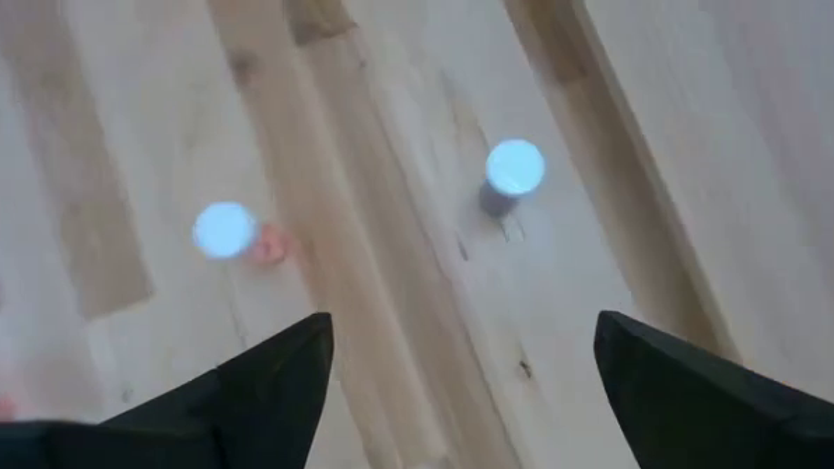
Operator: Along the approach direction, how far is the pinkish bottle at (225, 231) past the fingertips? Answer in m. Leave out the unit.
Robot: 0.106
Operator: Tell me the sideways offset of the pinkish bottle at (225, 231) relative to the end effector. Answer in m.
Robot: left by 0.103
